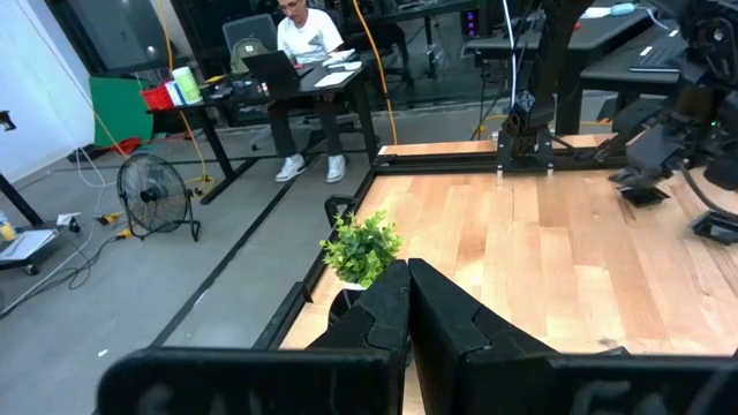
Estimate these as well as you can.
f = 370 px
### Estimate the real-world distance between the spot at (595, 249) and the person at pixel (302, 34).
My estimate is 7.4 ft.

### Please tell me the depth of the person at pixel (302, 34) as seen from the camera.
Estimated at 7.7 ft.

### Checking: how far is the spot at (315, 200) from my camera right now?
Roughly 7.6 ft from the viewpoint.

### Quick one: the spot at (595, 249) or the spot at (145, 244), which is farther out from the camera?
The spot at (145, 244) lies farther out.

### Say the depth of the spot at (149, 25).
11.3 ft from the camera.

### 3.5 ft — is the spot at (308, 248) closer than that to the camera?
no

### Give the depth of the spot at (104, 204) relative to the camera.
Maybe 9.2 ft.

